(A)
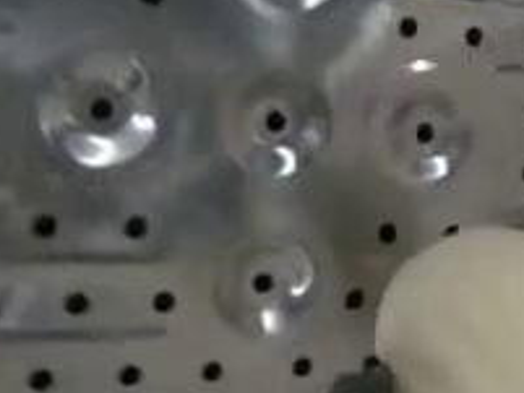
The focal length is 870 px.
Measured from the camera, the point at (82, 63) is twenty-six centimetres away.
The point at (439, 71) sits twenty-eight centimetres from the camera.
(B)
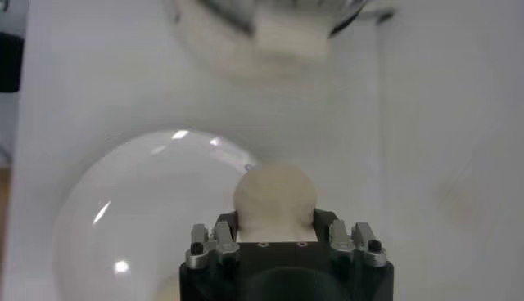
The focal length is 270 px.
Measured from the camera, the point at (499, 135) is thirty-nine centimetres away.
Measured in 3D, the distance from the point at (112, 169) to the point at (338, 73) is forty-two centimetres.
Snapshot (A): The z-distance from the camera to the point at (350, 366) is twenty-nine centimetres.
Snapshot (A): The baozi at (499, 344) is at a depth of twenty-three centimetres.
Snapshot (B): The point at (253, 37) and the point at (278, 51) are three centimetres apart.
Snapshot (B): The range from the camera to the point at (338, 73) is fifty-three centimetres.
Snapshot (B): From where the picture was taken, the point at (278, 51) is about twenty-eight centimetres away.
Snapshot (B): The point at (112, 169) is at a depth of thirty-seven centimetres.
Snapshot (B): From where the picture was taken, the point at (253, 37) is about twenty-seven centimetres away.
